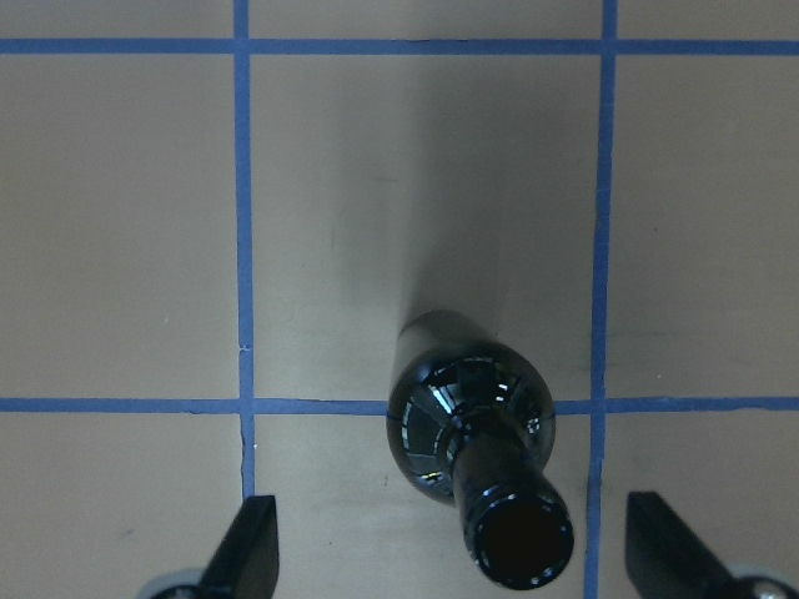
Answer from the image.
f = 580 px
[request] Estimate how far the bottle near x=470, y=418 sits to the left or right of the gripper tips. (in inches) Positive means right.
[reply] 0.5
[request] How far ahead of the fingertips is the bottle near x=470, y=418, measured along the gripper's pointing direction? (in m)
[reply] 0.061
